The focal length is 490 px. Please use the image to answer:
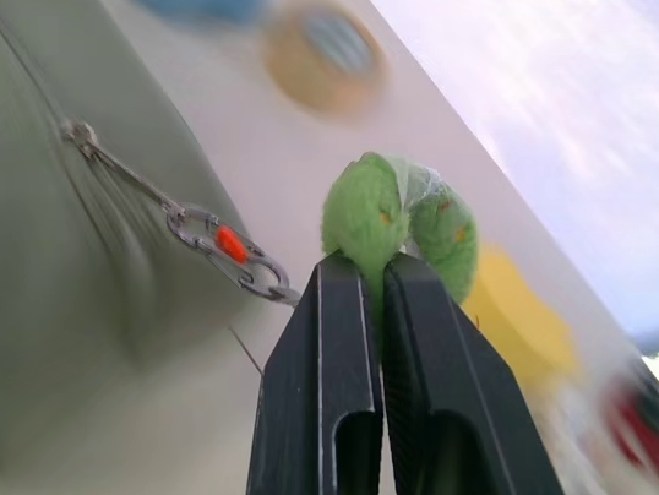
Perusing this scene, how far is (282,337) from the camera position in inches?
2.76

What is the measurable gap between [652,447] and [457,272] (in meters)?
0.46

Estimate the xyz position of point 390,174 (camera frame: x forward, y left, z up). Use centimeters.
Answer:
(9.4, -1.2, 1.4)

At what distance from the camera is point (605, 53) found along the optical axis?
1.833 feet

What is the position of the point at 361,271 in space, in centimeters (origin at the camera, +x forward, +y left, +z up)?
(8.5, -0.6, -0.4)

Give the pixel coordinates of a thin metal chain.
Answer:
(176, 228)

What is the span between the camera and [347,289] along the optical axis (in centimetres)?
7.7

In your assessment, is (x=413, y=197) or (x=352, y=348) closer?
(x=352, y=348)

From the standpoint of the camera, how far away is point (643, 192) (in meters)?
0.61

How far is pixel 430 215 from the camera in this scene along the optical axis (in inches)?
4.16

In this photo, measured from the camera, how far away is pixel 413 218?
105 mm

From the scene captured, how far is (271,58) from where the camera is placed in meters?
0.39

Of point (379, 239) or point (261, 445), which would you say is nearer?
point (261, 445)

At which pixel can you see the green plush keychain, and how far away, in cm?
(399, 218), 9.1 cm

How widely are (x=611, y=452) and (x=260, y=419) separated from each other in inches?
17.52

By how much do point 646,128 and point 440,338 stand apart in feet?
2.11

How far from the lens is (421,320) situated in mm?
71

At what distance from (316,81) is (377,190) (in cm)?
33.4

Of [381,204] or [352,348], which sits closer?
[352,348]
